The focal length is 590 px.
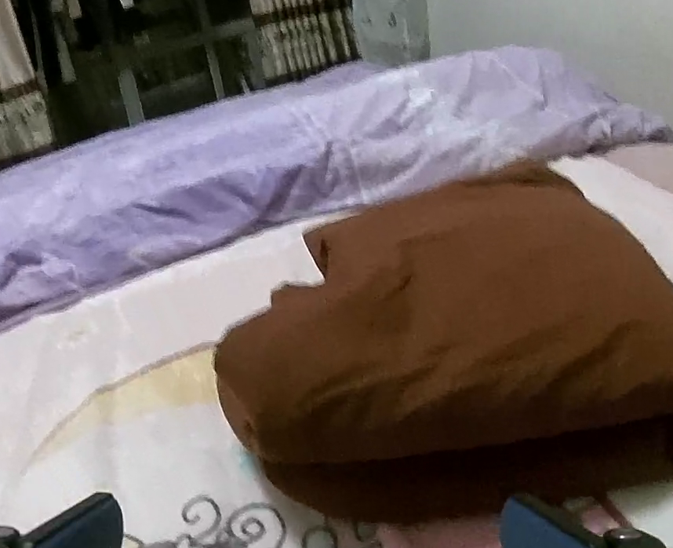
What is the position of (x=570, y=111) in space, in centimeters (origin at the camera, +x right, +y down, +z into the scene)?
(40.8, -29.5, 96.2)

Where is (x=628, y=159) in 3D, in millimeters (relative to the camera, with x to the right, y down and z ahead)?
(455, -191, 841)

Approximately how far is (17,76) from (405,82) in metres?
2.04

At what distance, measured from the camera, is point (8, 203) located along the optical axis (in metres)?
1.00

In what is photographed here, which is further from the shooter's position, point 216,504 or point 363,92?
point 363,92

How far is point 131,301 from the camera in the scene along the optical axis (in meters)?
0.66

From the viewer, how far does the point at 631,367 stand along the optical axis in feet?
0.83

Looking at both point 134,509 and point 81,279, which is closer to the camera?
point 134,509

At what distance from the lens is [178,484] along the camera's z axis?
356mm

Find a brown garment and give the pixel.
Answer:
(475, 346)

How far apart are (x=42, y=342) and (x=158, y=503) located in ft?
1.18

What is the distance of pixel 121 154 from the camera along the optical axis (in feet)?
3.55

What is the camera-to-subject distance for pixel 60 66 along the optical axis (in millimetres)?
3153

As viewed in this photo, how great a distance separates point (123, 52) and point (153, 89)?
0.36 m

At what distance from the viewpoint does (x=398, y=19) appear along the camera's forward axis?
2.63 metres

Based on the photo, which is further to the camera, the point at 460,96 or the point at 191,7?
the point at 191,7

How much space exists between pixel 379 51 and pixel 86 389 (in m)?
2.56

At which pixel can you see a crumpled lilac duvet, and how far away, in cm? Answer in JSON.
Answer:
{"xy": [114, 221], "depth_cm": 82.4}

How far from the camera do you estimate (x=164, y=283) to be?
0.69 metres
